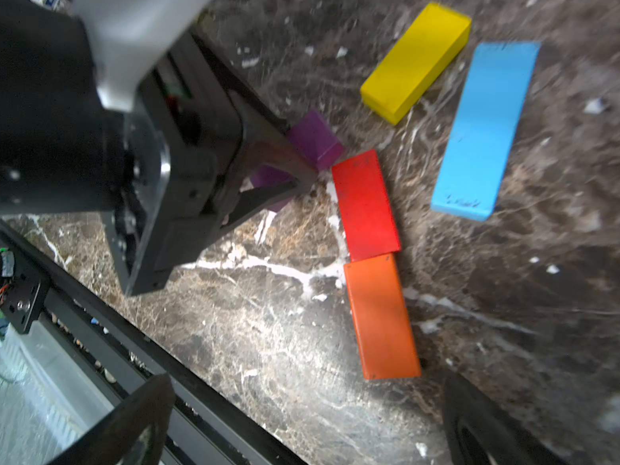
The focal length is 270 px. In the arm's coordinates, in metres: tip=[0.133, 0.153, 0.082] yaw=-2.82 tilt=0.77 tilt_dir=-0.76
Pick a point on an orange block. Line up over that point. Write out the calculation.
Orange block: at (381, 316)
Going straight down, the gripper lands at: (354, 348)
Error right in the picture ≈ 0.019 m
Error up in the picture ≈ 0.019 m
Picture right, in the arm's axes = (cos(yaw), sin(yaw)) = (cos(-2.82), sin(-2.82)) = (-0.949, -0.316)
Picture up, in the arm's axes = (-sin(yaw), cos(yaw)) = (0.316, -0.949)
Move = error right × picture right + error up × picture up = 0.019 × (-0.949, -0.316) + 0.019 × (0.316, -0.949) = (-0.012, -0.024) m
New position = tip + move = (0.133, 0.153) + (-0.012, -0.024) = (0.121, 0.129) m
Distance to move = √((-0.012)² + (-0.024)²) = 0.027 m
Lined up before moving (within 0.02 m)? 0.027 ≥ 0.02, so no
